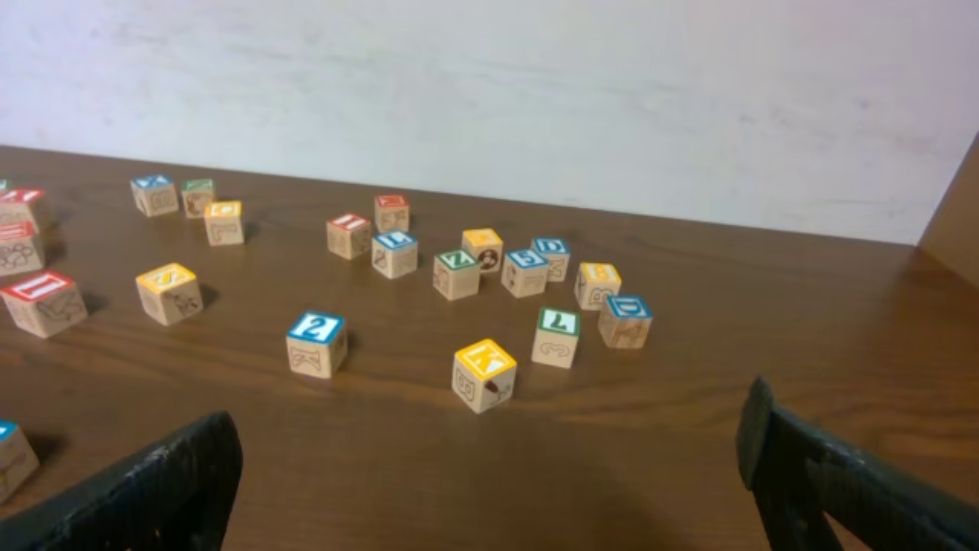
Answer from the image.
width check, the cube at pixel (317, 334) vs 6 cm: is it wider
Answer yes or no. no
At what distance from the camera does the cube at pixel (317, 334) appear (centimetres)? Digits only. 32.4
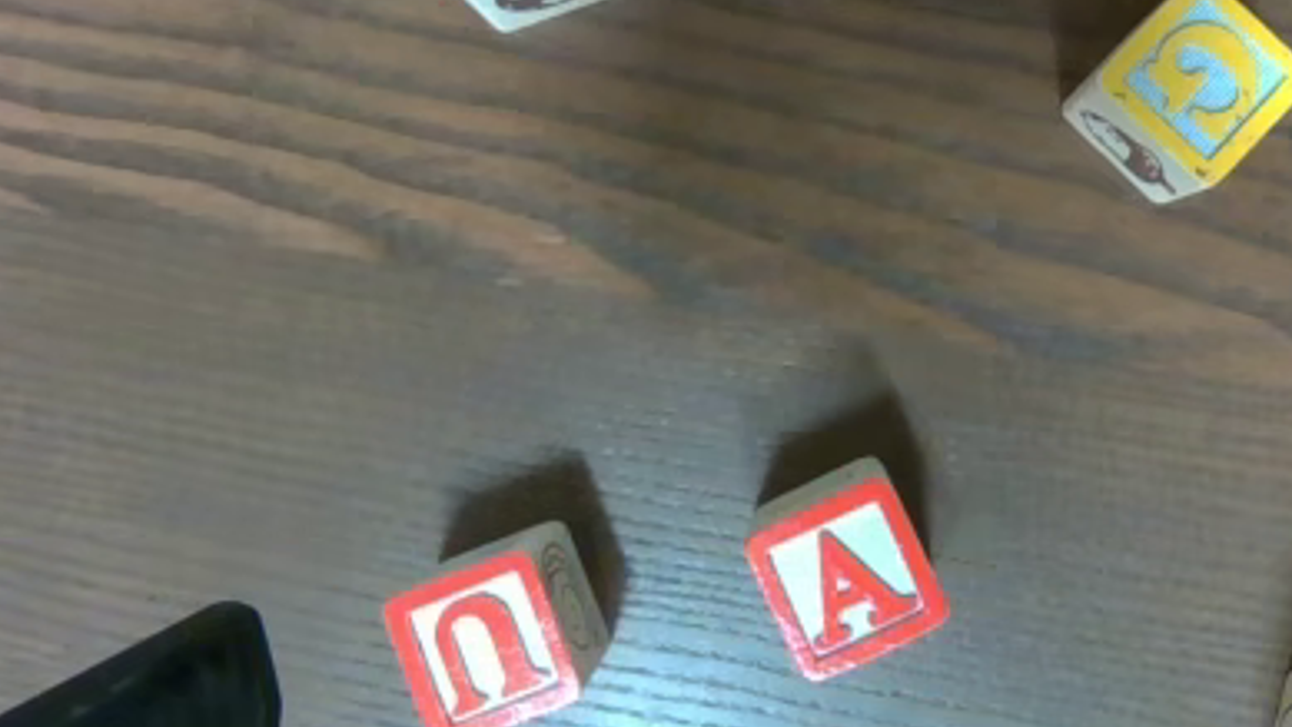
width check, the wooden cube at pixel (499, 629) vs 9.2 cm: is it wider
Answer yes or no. no
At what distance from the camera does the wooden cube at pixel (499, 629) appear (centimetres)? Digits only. 20.0
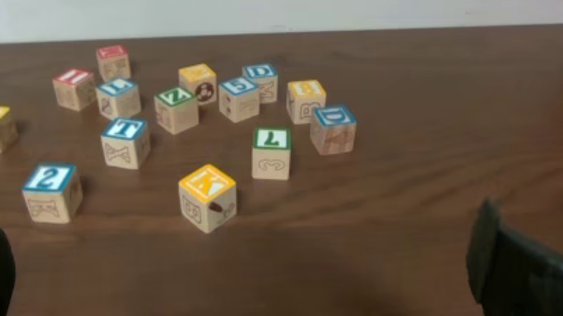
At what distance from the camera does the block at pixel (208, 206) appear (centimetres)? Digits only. 30.2
